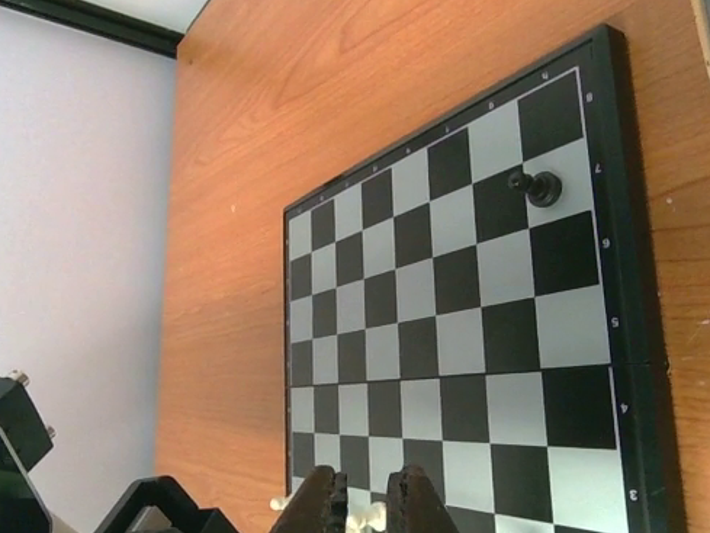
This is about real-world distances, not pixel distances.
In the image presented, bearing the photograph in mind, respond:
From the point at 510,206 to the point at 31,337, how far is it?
666 millimetres

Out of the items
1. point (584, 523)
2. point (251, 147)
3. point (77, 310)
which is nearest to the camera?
point (584, 523)

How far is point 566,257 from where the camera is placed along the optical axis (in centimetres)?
23.9

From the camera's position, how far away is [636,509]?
20.2 cm

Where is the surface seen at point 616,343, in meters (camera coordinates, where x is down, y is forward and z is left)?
(0.030, 0.217, -0.101)

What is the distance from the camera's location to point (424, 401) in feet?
0.982

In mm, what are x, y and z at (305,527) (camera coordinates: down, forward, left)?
(31, 65, 6)

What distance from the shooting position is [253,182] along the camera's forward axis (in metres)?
0.551

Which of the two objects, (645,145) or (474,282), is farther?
(474,282)

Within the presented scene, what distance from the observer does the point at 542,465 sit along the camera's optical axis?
0.237 m

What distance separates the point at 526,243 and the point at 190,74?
0.622 metres

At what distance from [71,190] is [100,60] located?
197mm

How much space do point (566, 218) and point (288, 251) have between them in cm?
24.7

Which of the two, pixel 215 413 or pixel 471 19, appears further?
pixel 215 413

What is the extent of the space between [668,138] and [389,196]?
15.8cm

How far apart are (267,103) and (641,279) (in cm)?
41.2

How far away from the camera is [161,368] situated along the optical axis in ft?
2.408

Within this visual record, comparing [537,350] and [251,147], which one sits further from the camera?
[251,147]

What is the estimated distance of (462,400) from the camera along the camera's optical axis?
0.278 meters

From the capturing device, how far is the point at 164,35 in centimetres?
85.6

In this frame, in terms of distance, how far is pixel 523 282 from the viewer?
25.6 centimetres

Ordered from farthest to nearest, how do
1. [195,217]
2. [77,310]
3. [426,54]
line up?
[77,310] → [195,217] → [426,54]

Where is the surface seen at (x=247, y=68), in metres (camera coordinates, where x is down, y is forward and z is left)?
(-0.202, 0.594, 0.110)
